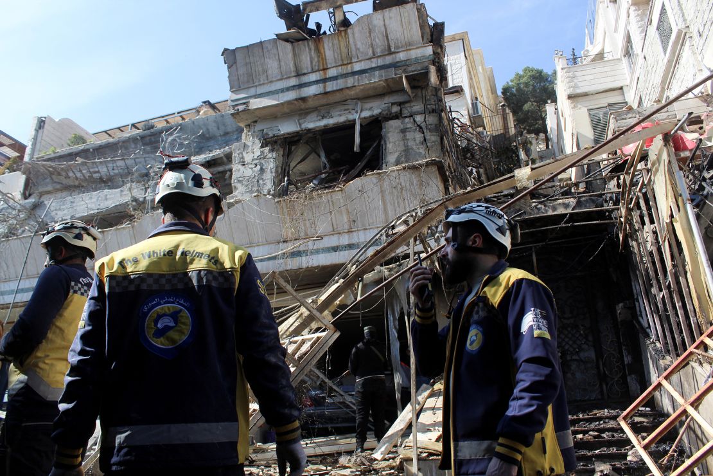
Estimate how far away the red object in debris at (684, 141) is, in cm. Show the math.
Endpoints: (671, 141), (696, 141)
True span ≈ 33.9 cm
Span in the image = 696 - 671 = 25 px
Focal length ≈ 560 px
Depth = focal length · true span / span in the image = 560 · 33.9 / 25 = 759.4 cm
